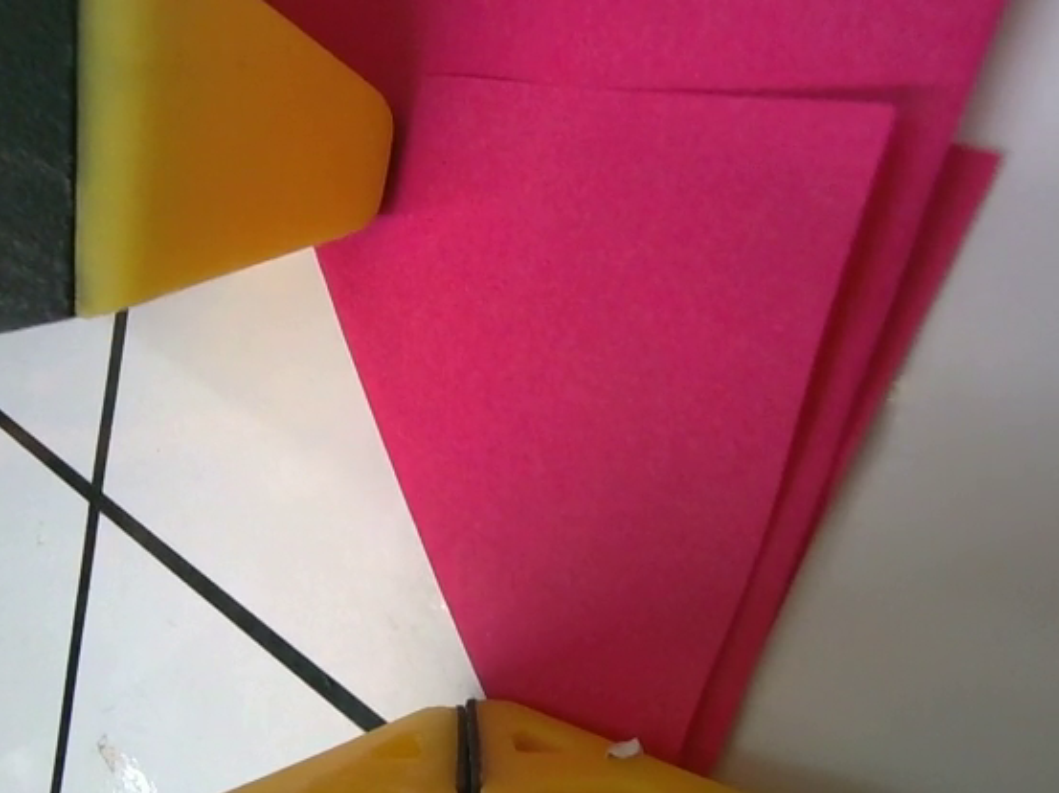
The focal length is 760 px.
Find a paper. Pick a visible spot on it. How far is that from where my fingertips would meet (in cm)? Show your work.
Where the fingertips would meet: pixel (472, 747), depth ≈ 9.3 cm
Paper: pixel (585, 301), depth ≈ 8.1 cm
Forward = object depth - fingertip depth = 8.1 - 9.3 = -1.2 cm
Right of the fingertips ≈ 1.2 cm
Down from the fingertips ≈ -5.2 cm
Total distance = √(forward² + right² + down²) = √((-1.2)² + 1.2² + (-5.2)²) = 5.5 cm
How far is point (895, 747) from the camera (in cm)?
6.8
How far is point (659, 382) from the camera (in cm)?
7.7
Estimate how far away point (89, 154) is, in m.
0.064
